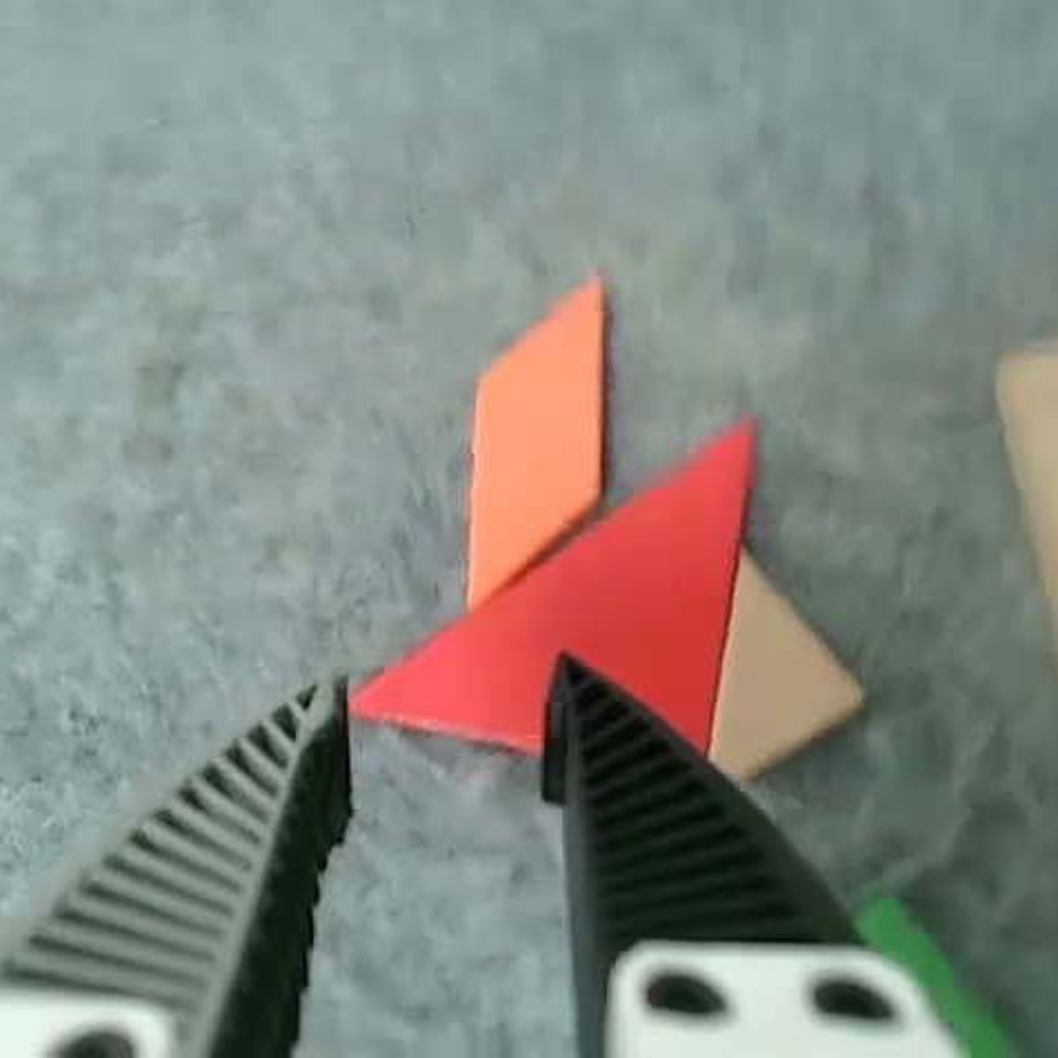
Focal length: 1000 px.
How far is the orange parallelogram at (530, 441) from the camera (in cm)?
18.8
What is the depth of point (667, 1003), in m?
0.07
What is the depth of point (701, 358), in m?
0.18
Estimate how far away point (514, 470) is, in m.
0.19
